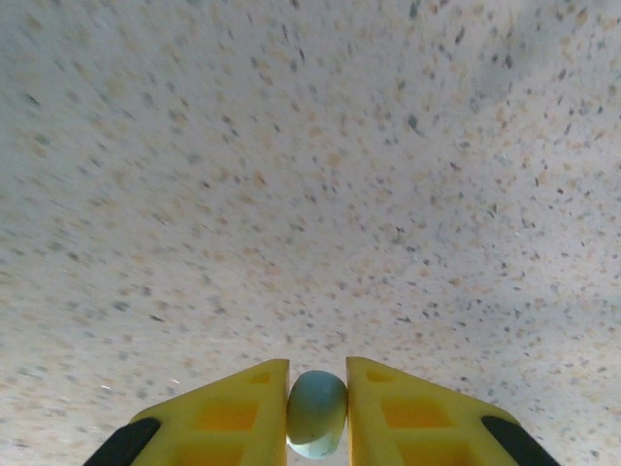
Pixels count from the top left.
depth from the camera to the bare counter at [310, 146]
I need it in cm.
About 11.7 centimetres from the camera.
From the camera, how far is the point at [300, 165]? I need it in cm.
11.8 centimetres.
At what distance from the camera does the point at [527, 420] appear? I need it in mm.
About 157 millimetres from the camera.
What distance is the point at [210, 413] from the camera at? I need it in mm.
Depth: 71 millimetres.
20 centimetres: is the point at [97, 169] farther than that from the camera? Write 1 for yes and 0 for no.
0
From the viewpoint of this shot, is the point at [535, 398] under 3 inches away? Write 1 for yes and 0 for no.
0
